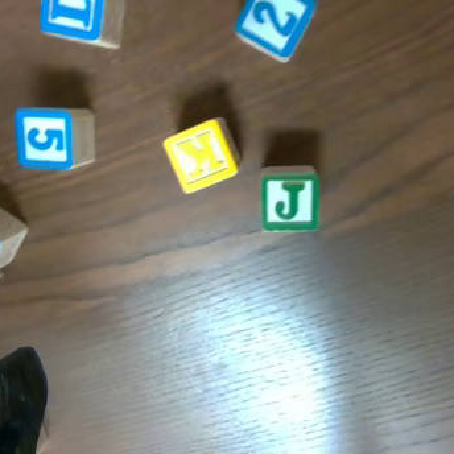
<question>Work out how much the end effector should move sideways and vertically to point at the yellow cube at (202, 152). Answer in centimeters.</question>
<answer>left by 2.3cm and up by 1.0cm</answer>
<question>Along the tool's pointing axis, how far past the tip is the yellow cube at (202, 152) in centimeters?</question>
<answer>13.8cm</answer>
